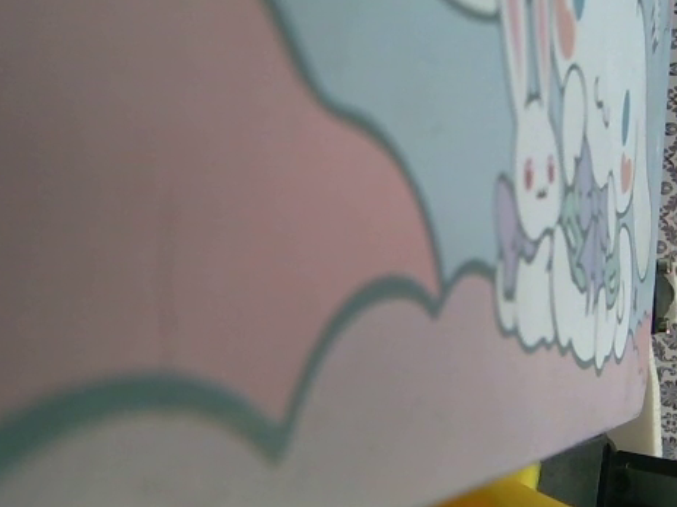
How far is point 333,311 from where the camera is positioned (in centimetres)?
5.4

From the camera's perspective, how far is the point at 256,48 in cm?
4.7

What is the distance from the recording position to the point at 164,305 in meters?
0.043

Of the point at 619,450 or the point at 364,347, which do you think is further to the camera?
the point at 619,450

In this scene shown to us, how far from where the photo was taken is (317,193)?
2.05 inches

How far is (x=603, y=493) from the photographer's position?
0.149 m

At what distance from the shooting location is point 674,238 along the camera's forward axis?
57.7 cm

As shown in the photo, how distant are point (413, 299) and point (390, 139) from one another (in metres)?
0.017

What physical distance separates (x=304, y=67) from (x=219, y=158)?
0.039 ft

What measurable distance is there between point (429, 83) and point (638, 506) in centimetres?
14.3

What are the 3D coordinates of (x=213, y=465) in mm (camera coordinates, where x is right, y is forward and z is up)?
(-10, 46, -17)

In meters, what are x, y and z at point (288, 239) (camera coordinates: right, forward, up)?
(-0.004, 0.050, 0.001)

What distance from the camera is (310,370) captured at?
0.052 meters

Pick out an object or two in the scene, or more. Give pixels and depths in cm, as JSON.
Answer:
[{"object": "tin", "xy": [242, 187], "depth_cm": 4.7}]

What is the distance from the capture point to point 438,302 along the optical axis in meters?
0.066

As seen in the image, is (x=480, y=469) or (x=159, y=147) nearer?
(x=159, y=147)

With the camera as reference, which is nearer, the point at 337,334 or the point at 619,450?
the point at 337,334
